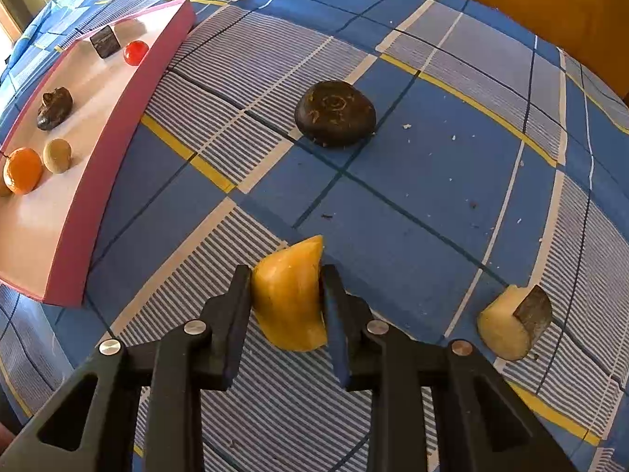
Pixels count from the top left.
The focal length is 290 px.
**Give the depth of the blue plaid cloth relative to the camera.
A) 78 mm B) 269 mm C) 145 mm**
C) 145 mm

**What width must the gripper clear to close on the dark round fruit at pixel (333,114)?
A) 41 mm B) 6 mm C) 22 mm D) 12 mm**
A) 41 mm

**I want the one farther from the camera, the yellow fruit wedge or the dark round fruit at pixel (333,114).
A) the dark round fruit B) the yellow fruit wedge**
A) the dark round fruit

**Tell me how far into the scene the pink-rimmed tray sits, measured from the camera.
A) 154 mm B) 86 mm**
A) 154 mm

